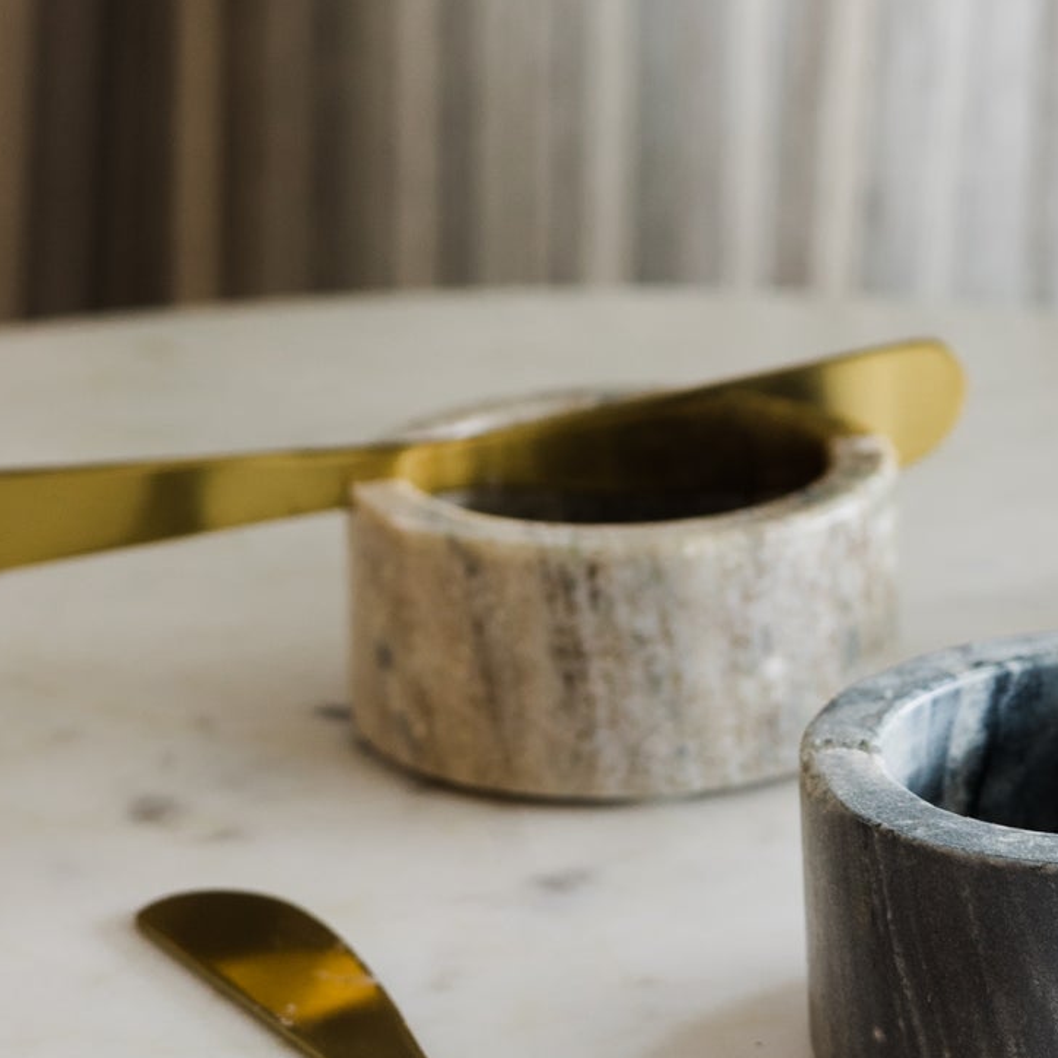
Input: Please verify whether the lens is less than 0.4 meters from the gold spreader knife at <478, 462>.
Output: No.
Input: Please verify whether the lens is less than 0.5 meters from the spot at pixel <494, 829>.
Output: No.
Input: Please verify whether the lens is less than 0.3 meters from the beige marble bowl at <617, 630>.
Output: No.
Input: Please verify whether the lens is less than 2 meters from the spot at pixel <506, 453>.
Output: Yes.
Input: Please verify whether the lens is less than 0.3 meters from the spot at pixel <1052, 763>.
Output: No.
